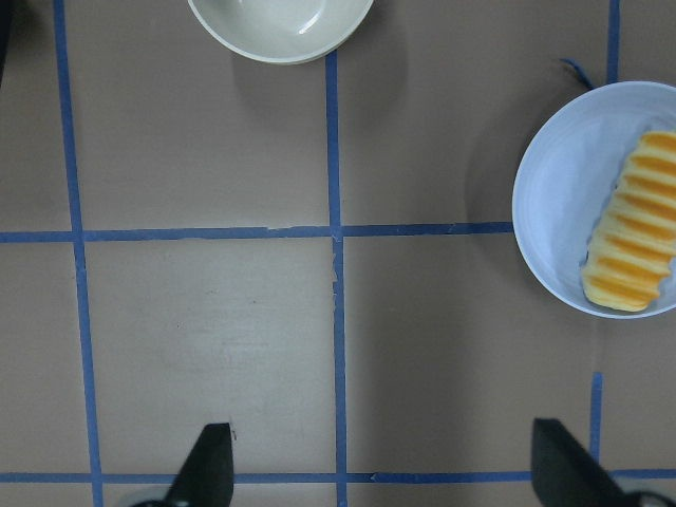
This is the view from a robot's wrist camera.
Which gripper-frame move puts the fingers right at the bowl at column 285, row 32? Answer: 6.2 cm to the left, 21.8 cm up, 28.7 cm forward
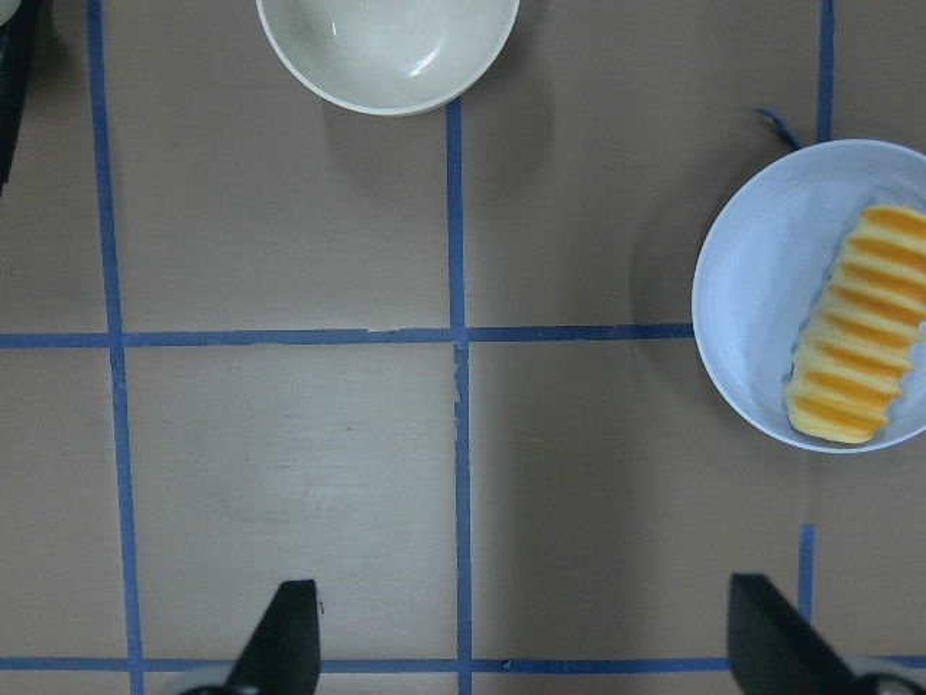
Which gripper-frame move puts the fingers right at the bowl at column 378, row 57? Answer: 7.3 cm to the left, 21.6 cm up, 30.4 cm forward
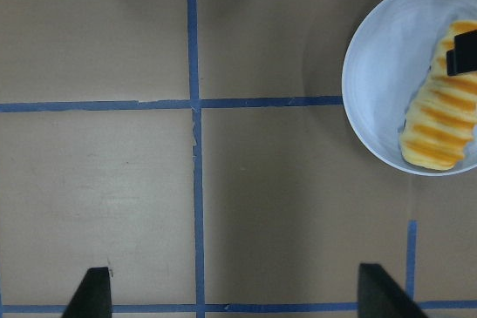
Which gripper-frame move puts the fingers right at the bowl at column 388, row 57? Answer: 18.6 cm to the right, 10.3 cm up, 28.7 cm forward
